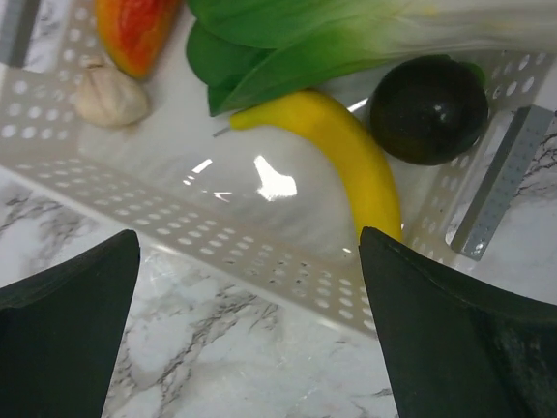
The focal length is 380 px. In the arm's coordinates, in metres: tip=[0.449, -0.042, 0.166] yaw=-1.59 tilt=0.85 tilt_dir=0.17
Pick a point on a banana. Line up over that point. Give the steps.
Banana: at (309, 113)
Where the gripper would land: (293, 205)
Offset right in the image ~ 0.016 m
Offset up in the image ~ 0.063 m
Image right, in the arm's axes = (cos(yaw), sin(yaw)) = (cos(-1.59), sin(-1.59)) = (-0.019, -1.000)
Image up, in the arm's axes = (-sin(yaw), cos(yaw)) = (1.000, -0.019)
Move = offset right * image right + offset up * image up = 0.016 * (-0.019, -1.000) + 0.063 * (1.000, -0.019) = (0.063, -0.017) m
Goal = tip + move = (0.449, -0.042) + (0.063, -0.017) = (0.512, -0.059) m
Length of the move = sqrt(0.063**2 + (-0.017)**2) = 0.065 m
Lined up before moving (within 0.02 m)? 0.065 >= 0.02, so no
